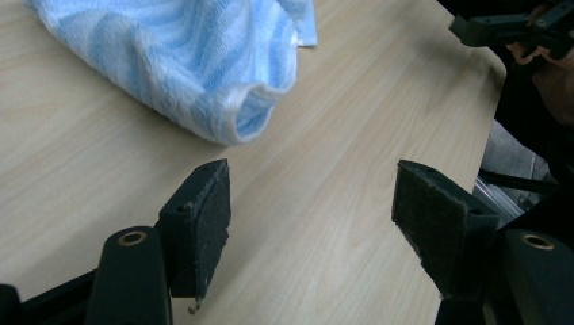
depth of point [150, 15]: 0.161 m
depth of point [332, 164]: 0.199 m
depth of point [183, 209]: 0.072 m
depth of point [244, 87]: 0.123 m
depth of point [237, 75]: 0.146 m
depth of point [486, 92]: 0.331 m
depth reading for point [45, 240]: 0.122 m
straight-line distance point [237, 75] to point [183, 209]: 0.092 m
